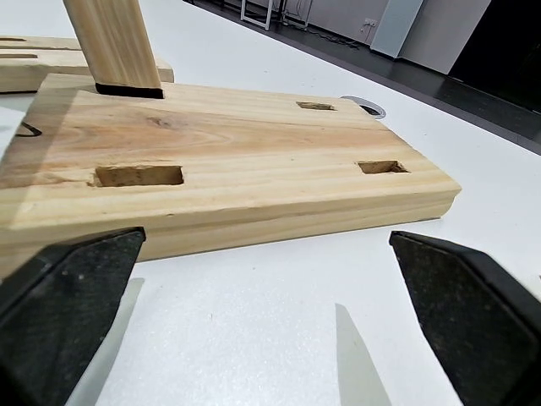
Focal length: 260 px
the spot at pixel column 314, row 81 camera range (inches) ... 13.7
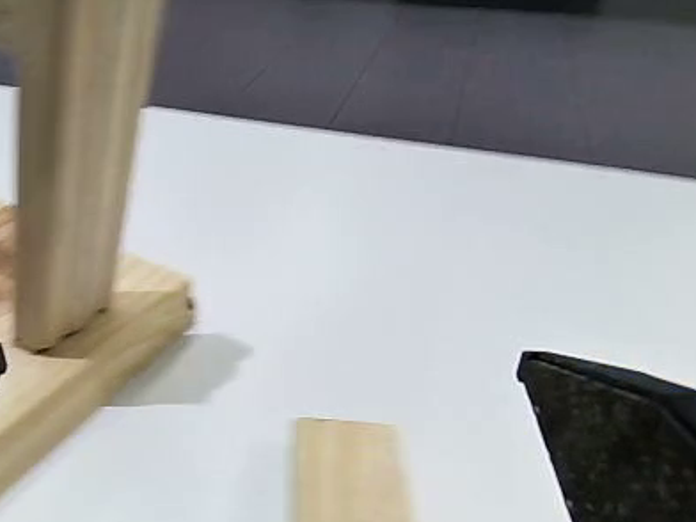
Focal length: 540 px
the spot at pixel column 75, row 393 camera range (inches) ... 7.2
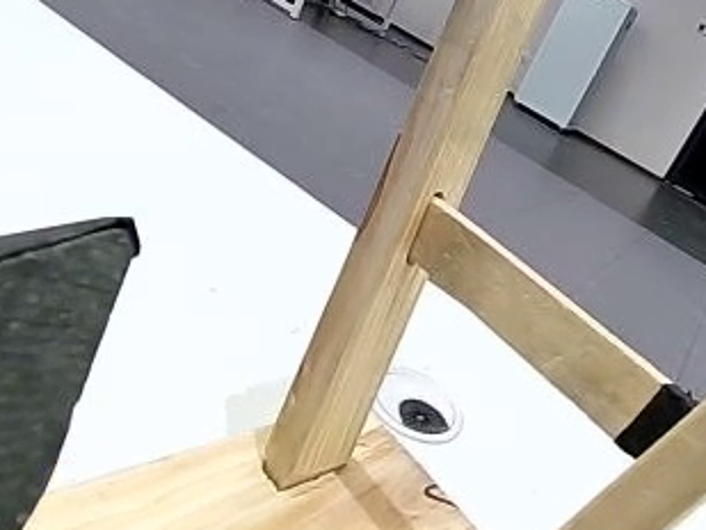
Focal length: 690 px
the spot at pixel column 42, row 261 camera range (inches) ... 3.2
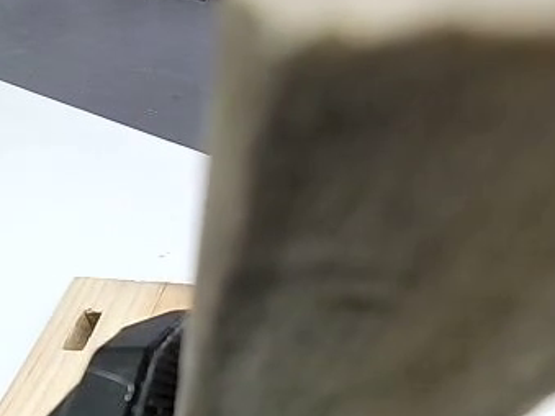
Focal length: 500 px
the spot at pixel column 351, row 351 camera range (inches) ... 1.7
